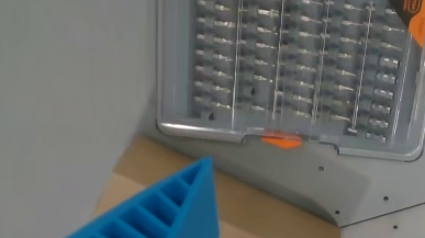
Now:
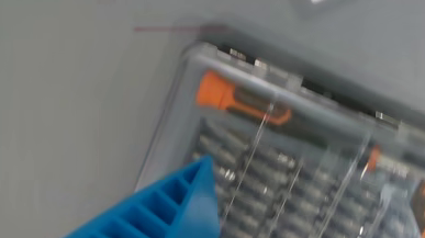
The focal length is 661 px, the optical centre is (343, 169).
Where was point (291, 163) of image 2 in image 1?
[277, 0]
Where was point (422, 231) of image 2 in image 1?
[408, 25]
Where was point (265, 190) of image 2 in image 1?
[264, 31]
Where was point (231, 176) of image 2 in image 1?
[230, 25]
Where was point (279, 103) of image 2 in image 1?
out of view
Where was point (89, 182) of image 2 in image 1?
[125, 75]
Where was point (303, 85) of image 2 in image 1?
out of view
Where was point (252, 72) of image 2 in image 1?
out of view
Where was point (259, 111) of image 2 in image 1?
out of view
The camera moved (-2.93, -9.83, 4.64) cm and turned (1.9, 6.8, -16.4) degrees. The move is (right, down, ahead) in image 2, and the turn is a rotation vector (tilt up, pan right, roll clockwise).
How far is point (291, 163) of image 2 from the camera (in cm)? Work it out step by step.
Match in image 1: (277, 0)
Lens distortion: small
Without the rotation = (277, 0) rotated by (-1.9, -6.8, 16.4) degrees = (247, -2)
Parallax in y = -2 - 163 = -165 px
Pixels from centre = -2 - 169 = -171 px
Depth = (focal length * move down - pixels from centre * move ahead) / parallax = (661 * (-9.83) - (-171) * 4.64) / (-165) = (-6497.63 - (-793.44)) / (-165) = -5704.19 / (-165) = 34.6 cm
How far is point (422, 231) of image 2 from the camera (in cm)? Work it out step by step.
Match in image 1: (408, 25)
Lens distortion: small
Without the rotation = (408, 25) rotated by (-1.9, -6.8, 16.4) degrees = (365, 61)
Parallax in y = 61 - 231 = -170 px
Pixels from centre = 61 - 169 = -108 px
Depth = (focal length * move down - pixels from centre * move ahead) / parallax = (661 * (-9.83) - (-108) * 4.64) / (-170) = (-6497.63 - (-501.12)) / (-170) = -5996.51 / (-170) = 35.3 cm
